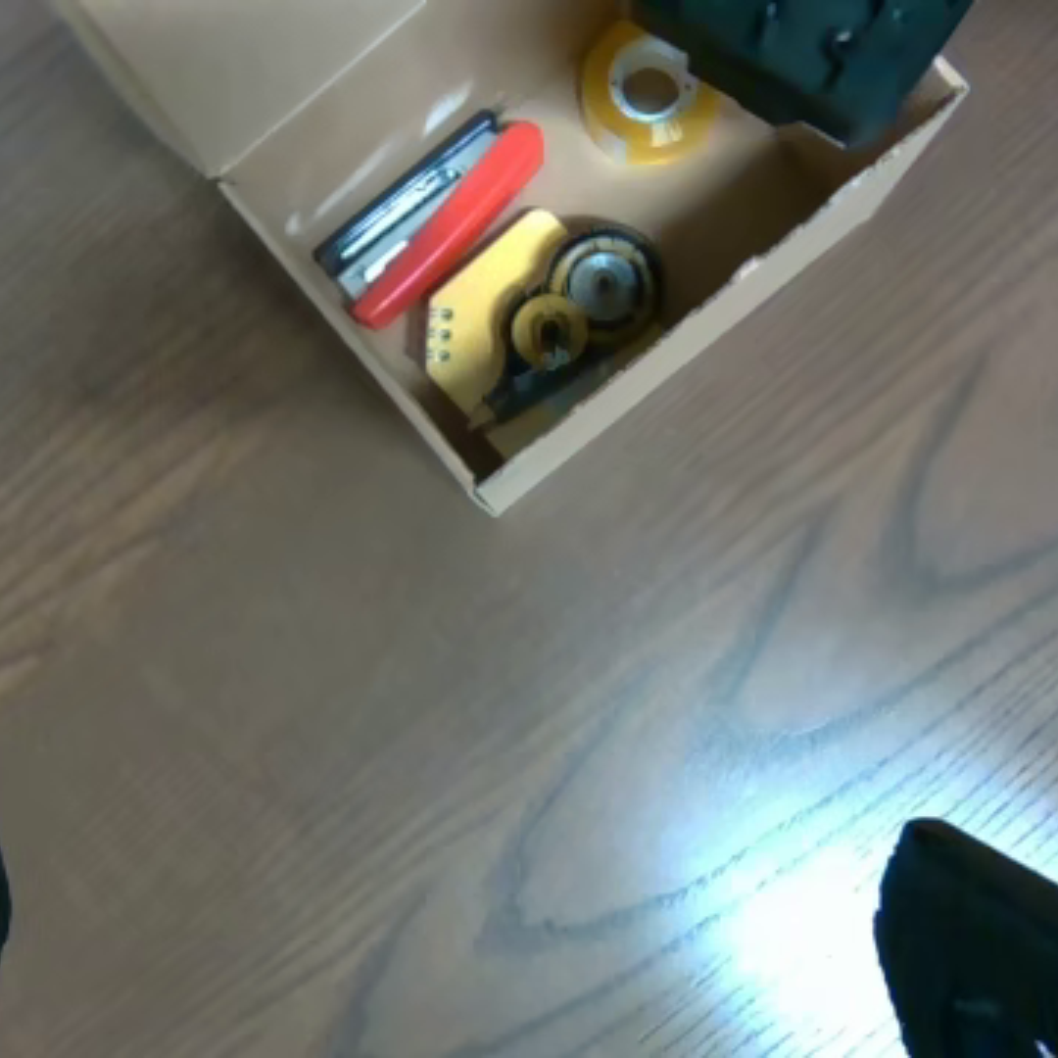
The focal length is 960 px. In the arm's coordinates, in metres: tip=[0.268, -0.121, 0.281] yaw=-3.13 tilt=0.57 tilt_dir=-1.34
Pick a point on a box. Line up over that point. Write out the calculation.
Box: pixel (298, 92)
Where the gripper would land: (533, 689)
Error right in the picture ~ -0.071 m
Error up in the picture ~ 0.197 m
Picture right, in the arm's axes = (cos(yaw), sin(yaw)) = (cos(-3.13), sin(-3.13)) = (-1.000, -0.012)
Picture up, in the arm's axes = (-sin(yaw), cos(yaw)) = (0.012, -1.000)
Move = error right * picture right + error up * picture up = -0.071 * (-1.000, -0.012) + 0.197 * (0.012, -1.000) = (0.073, -0.196) m
New position = tip + move = (0.268, -0.121) + (0.073, -0.196) = (0.341, -0.317) m
Distance to move = sqrt(0.073**2 + (-0.196)**2) = 0.209 m
Lined up before the move (within 0.02 m)? 0.209 >= 0.02, so no
